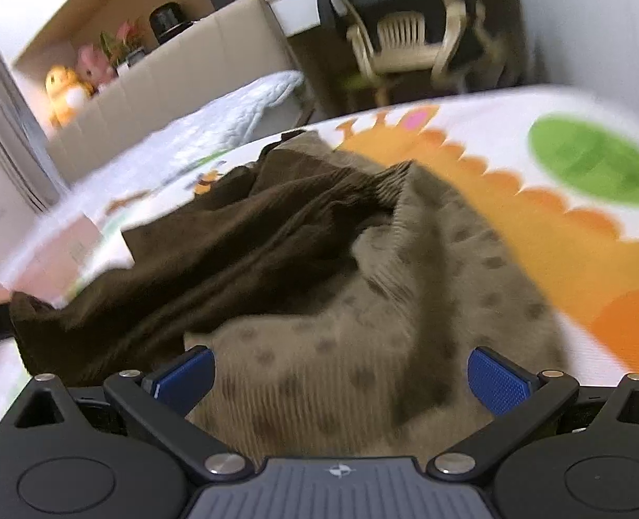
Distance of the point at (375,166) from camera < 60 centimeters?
yes
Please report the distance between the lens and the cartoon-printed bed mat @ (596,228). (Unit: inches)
7.5
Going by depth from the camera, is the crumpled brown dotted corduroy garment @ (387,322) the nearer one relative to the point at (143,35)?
yes
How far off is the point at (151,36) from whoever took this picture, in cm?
172.5
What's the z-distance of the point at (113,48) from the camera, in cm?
154.5
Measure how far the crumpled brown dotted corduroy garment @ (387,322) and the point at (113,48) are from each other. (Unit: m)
2.044
